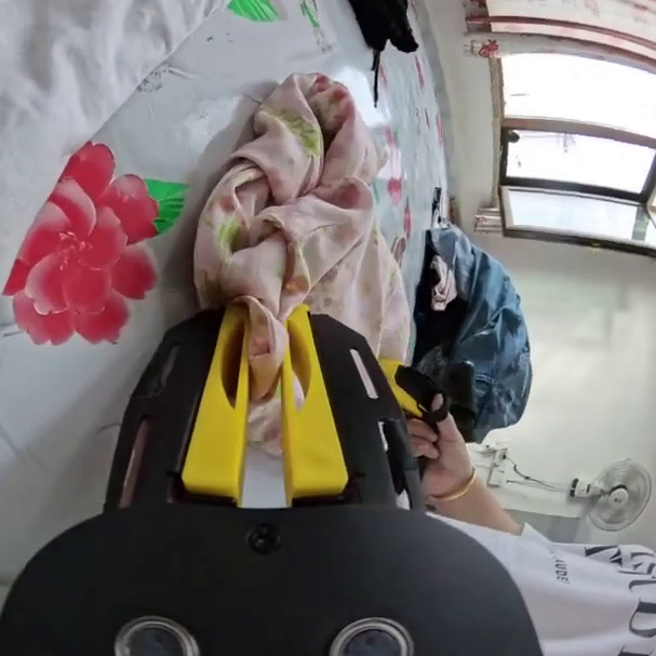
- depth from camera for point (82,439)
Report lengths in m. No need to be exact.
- Around 0.10 m.
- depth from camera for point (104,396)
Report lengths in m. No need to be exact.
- About 0.11 m.
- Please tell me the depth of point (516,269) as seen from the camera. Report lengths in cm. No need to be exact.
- I'd say 246 cm.
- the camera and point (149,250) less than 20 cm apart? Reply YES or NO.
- YES.
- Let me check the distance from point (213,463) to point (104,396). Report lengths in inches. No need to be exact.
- The distance is about 3 in.
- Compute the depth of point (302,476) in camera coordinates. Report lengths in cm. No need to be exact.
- 7 cm or so.
